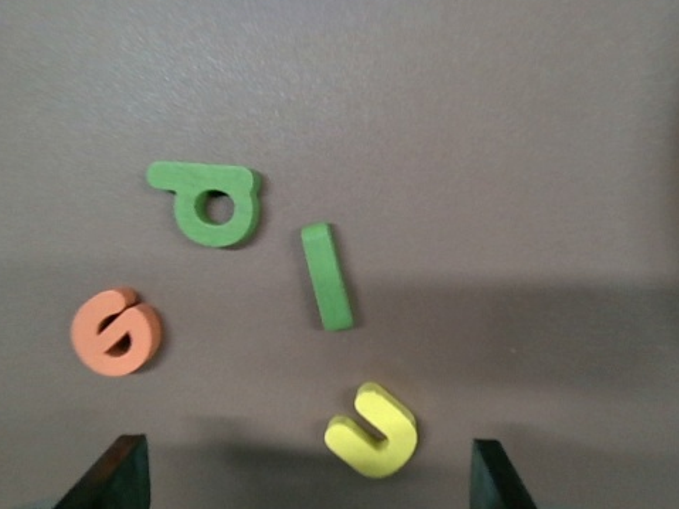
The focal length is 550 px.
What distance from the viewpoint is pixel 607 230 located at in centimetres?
15.8

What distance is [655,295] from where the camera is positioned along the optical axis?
0.517ft

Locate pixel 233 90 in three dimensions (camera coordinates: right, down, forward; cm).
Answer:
(-3.2, -5.0, 16.5)

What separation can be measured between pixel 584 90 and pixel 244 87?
0.10 metres

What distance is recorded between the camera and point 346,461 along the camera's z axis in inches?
6.60

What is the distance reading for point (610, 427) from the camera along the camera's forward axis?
6.44 inches

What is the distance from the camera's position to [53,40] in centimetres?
17.0

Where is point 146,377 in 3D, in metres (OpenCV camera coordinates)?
(-0.062, 0.040, 0.178)

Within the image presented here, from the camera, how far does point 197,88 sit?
0.17 meters

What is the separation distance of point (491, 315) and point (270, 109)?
0.09m

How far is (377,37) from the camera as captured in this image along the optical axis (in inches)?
6.27

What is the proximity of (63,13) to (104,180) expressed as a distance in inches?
2.06

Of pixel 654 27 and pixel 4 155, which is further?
pixel 4 155

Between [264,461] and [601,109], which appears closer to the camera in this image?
[601,109]

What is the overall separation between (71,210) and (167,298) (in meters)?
0.04

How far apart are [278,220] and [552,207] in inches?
3.20

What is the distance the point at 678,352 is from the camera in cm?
15.9

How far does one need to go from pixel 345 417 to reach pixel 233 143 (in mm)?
91

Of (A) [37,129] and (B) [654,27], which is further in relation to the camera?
(A) [37,129]

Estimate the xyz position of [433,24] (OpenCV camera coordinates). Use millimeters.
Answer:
(27, -66, 157)

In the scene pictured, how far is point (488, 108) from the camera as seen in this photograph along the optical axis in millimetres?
158
